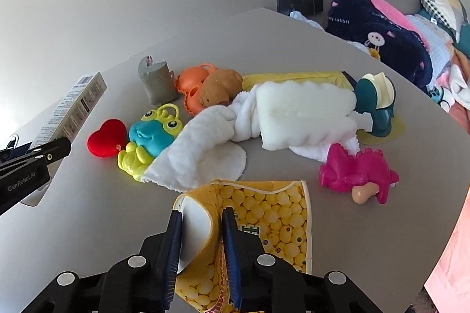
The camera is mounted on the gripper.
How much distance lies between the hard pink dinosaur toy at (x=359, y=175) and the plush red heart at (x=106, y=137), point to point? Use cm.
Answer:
The hard pink dinosaur toy at (x=359, y=175) and the plush red heart at (x=106, y=137) are 23.3 cm apart.
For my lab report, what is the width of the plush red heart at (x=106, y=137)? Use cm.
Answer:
The breadth of the plush red heart at (x=106, y=137) is about 4.7 cm.
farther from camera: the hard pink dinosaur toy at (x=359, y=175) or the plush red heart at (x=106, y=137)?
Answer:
Measured from the camera, the farther of the hard pink dinosaur toy at (x=359, y=175) and the plush red heart at (x=106, y=137) is the plush red heart.
